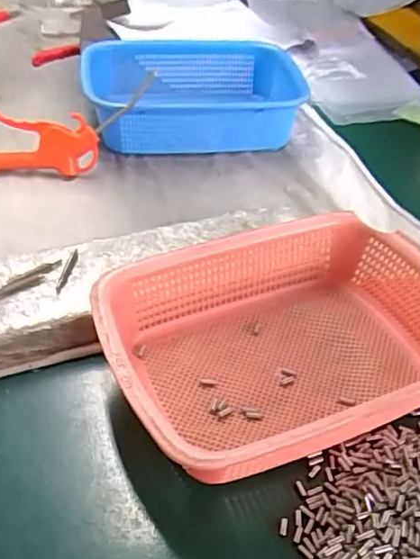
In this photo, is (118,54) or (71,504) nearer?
(71,504)

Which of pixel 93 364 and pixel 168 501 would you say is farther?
pixel 93 364

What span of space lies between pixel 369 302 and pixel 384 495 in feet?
0.751

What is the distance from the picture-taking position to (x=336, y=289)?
0.595m

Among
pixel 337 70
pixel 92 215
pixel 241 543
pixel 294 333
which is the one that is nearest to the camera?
pixel 241 543

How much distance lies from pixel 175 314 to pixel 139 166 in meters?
0.304

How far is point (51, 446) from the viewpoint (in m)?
0.435

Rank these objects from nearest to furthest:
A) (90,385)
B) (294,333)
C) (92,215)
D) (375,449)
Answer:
1. (375,449)
2. (90,385)
3. (294,333)
4. (92,215)

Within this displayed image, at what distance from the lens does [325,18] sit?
47.26 inches

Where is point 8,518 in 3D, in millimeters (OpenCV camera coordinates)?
(-144, 171, 383)

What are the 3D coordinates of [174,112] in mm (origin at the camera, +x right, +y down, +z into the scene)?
(-43, -194, 755)

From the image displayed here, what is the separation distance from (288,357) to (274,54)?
52.6 centimetres

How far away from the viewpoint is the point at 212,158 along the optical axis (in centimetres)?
80.6

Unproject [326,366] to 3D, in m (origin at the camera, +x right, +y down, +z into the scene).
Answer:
(0.106, 0.082, 0.513)

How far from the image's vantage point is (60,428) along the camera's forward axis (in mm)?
451

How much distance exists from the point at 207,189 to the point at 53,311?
30.6 centimetres

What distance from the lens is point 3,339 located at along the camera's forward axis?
0.484 m

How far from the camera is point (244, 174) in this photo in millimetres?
776

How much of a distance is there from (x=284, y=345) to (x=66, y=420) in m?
0.208

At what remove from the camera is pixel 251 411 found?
46.9cm

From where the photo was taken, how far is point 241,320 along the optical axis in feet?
1.811

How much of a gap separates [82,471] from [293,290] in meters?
0.280

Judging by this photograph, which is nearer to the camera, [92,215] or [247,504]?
[247,504]
